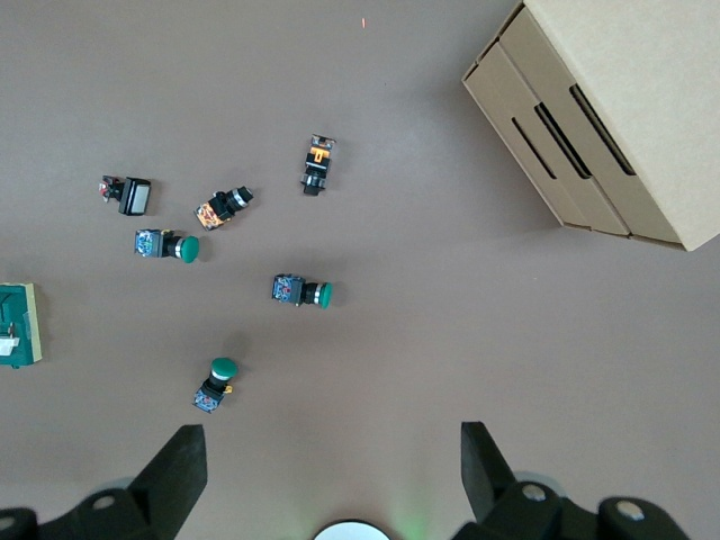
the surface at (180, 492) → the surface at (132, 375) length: 61.3 cm
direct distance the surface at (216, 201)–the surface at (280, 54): 21.0 cm
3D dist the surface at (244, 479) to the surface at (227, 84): 58.8 cm
